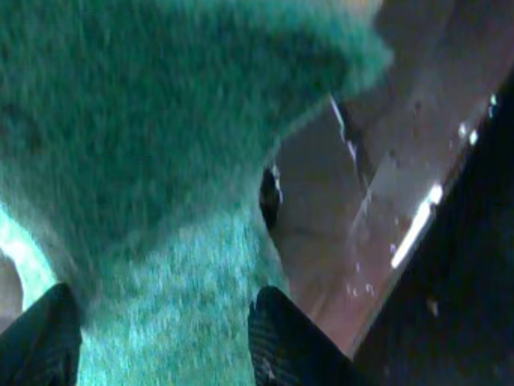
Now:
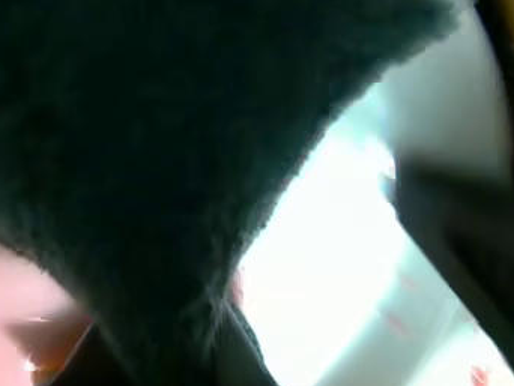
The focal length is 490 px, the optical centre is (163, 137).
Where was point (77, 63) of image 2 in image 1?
moved
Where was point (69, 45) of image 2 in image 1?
moved
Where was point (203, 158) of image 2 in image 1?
moved
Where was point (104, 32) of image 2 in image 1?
moved
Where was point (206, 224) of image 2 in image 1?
moved
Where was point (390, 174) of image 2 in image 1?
out of view
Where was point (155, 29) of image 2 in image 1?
moved
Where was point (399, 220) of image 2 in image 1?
out of view
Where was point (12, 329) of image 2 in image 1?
out of view
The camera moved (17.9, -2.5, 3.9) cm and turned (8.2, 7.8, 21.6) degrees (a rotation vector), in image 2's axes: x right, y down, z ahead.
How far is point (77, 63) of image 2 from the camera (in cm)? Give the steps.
Match in image 1: it moved, so can't triangulate
Depth ~ 6.7 cm
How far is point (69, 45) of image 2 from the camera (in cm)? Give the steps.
Match in image 1: it moved, so can't triangulate
Depth ~ 6.7 cm
